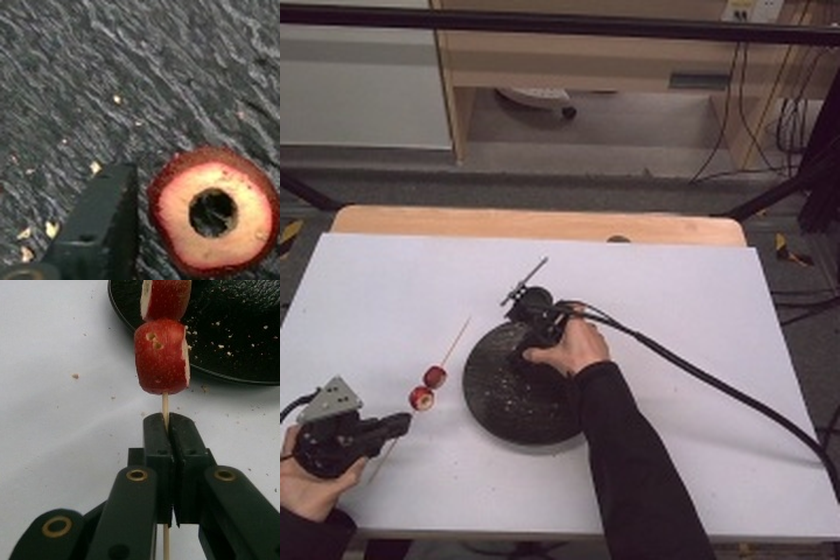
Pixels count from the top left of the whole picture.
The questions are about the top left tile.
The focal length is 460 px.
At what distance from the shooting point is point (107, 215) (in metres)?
0.078

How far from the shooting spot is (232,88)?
11.8 centimetres

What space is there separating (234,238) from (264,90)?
40 mm

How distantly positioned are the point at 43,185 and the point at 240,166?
0.055 metres

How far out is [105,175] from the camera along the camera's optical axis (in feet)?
0.313

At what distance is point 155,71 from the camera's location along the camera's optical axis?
0.401ft

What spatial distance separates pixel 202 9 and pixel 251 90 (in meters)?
0.024

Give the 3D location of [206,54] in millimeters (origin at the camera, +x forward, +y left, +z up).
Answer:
(119, -18, 22)

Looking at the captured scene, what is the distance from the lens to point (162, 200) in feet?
0.334

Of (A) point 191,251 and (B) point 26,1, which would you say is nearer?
(A) point 191,251

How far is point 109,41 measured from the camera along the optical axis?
12.4 cm

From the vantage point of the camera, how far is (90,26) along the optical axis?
12.5 centimetres

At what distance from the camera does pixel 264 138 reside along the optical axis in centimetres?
11.6

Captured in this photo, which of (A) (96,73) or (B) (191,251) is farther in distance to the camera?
(A) (96,73)

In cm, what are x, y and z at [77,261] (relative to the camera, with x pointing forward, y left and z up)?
(6.9, 0.9, -1.8)

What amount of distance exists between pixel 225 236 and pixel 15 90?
0.225 feet

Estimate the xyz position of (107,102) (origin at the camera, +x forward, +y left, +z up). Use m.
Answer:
(0.125, 0.008, 0.010)

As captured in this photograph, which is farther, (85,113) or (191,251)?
(85,113)

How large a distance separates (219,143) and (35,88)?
5.1 centimetres

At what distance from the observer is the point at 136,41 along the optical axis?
0.123 meters

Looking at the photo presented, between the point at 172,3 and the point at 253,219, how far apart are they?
59 mm
